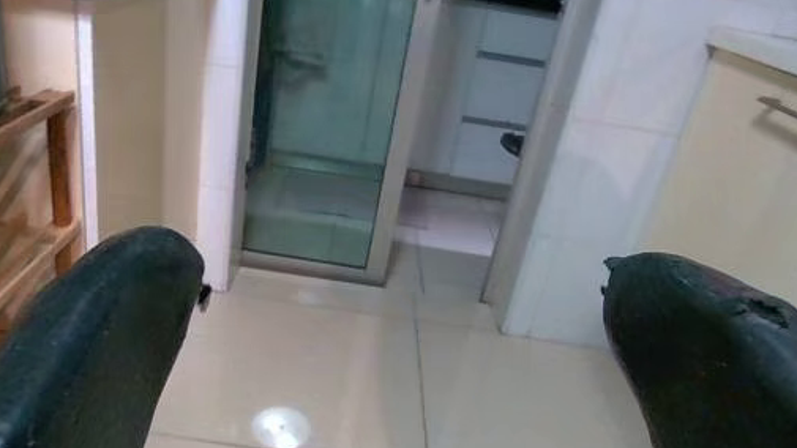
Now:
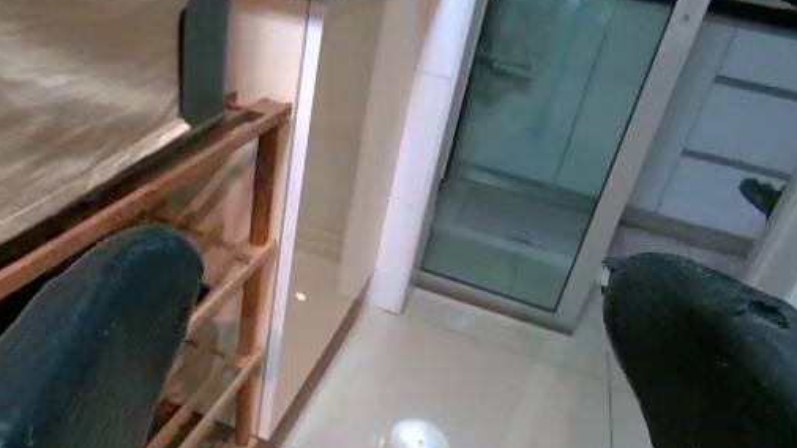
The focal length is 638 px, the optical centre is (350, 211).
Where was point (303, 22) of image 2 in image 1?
[73, 19]
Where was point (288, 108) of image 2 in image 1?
[69, 95]
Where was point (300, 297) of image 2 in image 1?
hidden
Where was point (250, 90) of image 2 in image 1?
[33, 85]
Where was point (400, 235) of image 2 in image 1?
[214, 217]
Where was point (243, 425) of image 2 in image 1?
hidden
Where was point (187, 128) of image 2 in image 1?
out of view
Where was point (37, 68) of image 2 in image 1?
out of view
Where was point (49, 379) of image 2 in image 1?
on the gripper
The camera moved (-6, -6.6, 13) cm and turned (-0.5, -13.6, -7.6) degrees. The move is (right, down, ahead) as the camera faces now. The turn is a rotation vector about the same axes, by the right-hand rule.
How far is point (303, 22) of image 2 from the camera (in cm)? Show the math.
Same point in image 1: (73, 19)
Lens distortion: small
Corrected for the turn = (73, 19) rotated by (0.5, 13.6, 7.6) degrees = (264, 2)
Disparity in x = 264 - 303 = -39 px
Pixels from centre = 264 - 350 = -86 px
Depth = (focal length * move right - pixels from centre * move ahead) / disparity = (638 * (-6) - (-86) * 13) / (-39) = (-3828 - (-1118)) / (-39) = -2710 / (-39) = 69.5 cm
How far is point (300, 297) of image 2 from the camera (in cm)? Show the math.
Same point in image 1: hidden, so can't triangulate
Estimated depth ~ 90.3 cm
